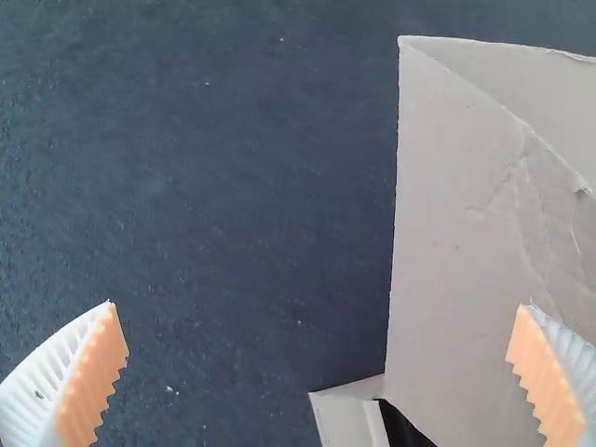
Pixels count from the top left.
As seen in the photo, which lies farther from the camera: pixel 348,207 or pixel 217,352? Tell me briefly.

Pixel 348,207 is more distant.

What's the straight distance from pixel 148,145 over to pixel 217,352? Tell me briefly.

roughly 4.8 inches

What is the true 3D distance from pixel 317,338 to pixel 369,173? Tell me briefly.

approx 4.1 inches

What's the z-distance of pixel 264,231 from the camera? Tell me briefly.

The depth is 11.0 inches.

